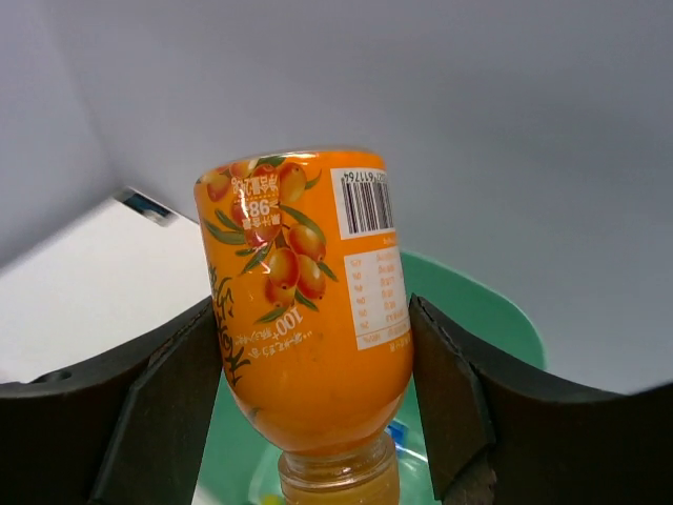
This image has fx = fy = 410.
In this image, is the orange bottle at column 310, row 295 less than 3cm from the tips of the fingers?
nope
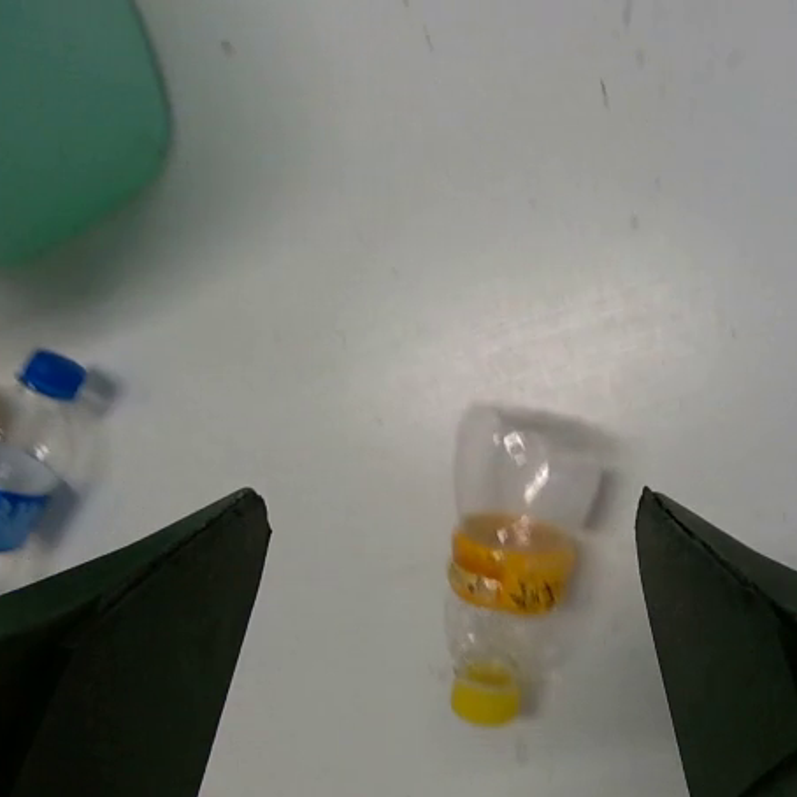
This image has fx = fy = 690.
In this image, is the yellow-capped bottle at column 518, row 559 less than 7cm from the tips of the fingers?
nope
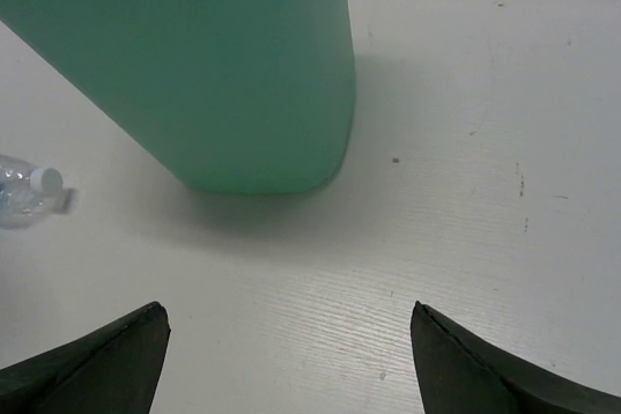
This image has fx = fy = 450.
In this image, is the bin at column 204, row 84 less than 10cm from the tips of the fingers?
nope
